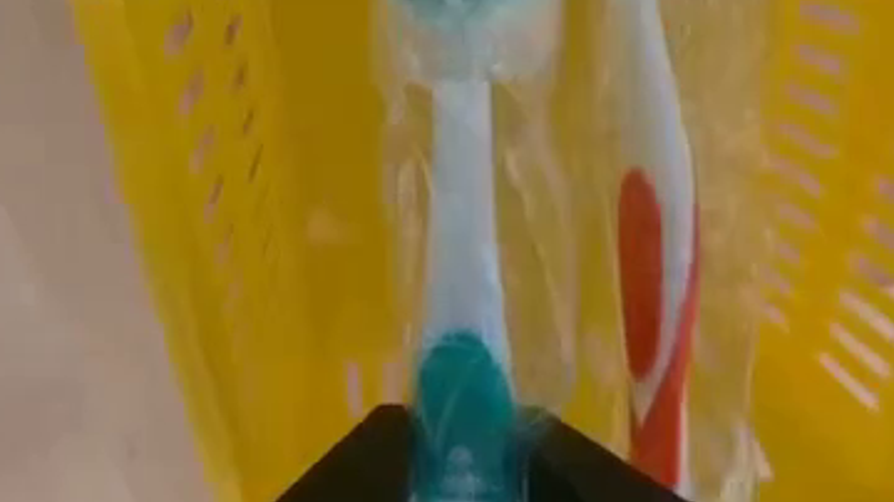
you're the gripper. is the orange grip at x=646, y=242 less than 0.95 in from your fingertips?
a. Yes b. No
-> b. No
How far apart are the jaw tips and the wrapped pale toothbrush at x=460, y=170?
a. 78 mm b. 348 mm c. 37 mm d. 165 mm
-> c. 37 mm
